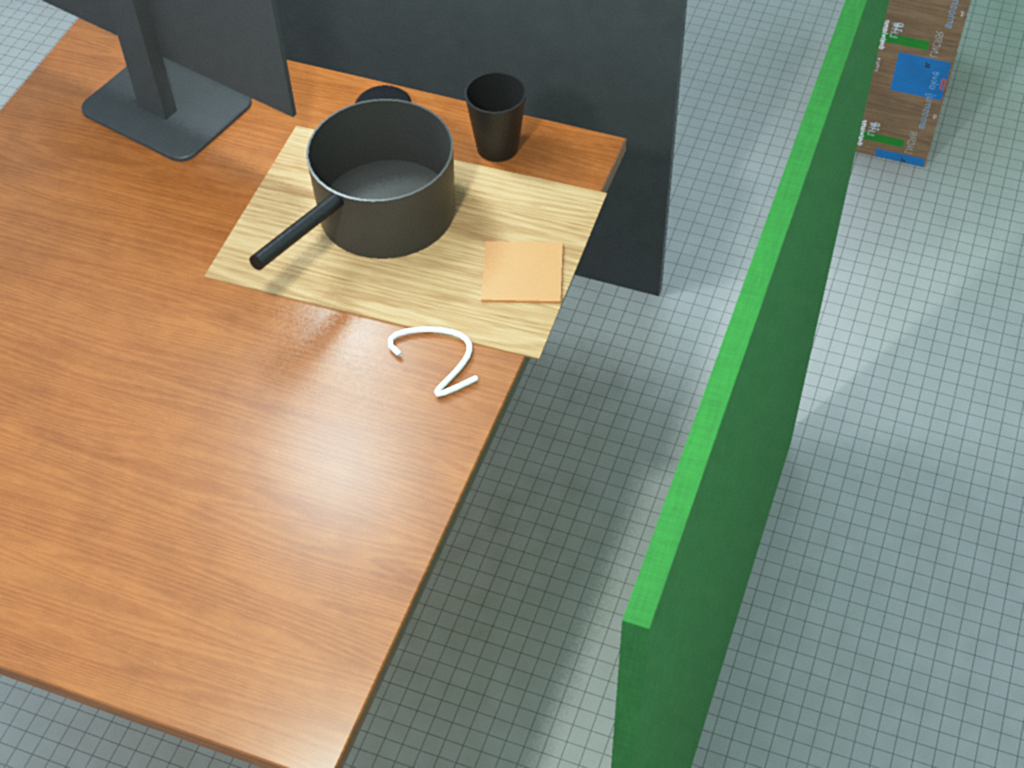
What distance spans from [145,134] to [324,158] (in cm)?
30.7

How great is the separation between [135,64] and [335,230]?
41.6 centimetres

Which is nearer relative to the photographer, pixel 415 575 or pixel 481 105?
pixel 415 575

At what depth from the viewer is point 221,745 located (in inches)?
62.22

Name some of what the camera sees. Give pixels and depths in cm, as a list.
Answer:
- monitor (198, 44): 203.6 cm
- tile (522, 272): 197.7 cm

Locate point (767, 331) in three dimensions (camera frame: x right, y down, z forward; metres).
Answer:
(0.235, -0.048, 1.342)

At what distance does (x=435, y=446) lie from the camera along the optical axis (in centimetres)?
181.4

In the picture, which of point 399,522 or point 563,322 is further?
point 563,322

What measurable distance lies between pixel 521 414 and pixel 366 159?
2.232 ft

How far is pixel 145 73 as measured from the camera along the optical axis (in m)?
2.12

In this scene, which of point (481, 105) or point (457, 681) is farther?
point (457, 681)

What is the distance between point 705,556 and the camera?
1.35 meters

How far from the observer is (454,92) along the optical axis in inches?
101.01

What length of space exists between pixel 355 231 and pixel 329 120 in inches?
6.72

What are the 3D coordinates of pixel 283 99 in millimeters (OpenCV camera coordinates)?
(-315, -392, 2009)

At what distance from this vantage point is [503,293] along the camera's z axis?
6.413 feet

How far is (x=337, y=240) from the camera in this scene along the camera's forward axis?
6.596 feet

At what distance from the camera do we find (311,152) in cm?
199.4
